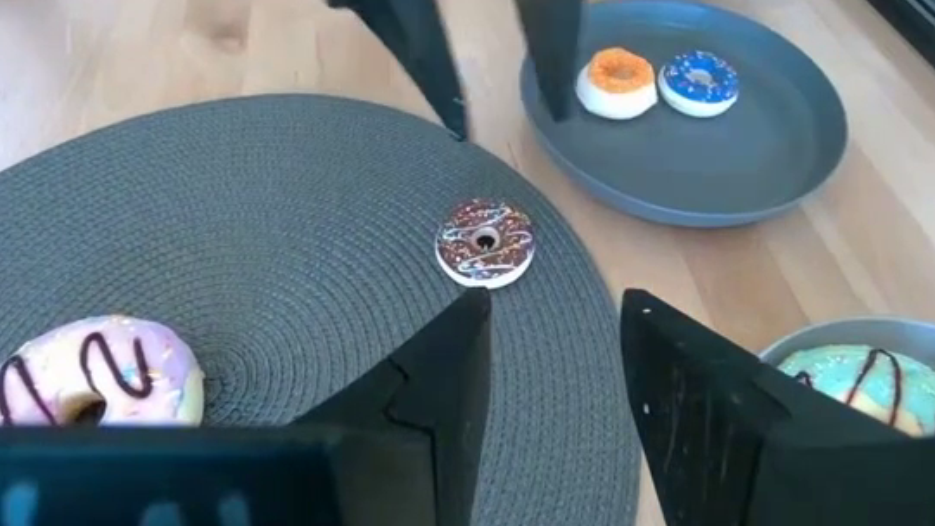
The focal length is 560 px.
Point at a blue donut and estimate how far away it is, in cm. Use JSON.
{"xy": [693, 61], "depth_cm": 35.6}
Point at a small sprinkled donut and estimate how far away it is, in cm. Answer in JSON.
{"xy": [617, 94], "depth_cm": 33.1}
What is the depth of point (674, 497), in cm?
8.1
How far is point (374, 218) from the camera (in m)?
0.297
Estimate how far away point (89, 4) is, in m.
0.408
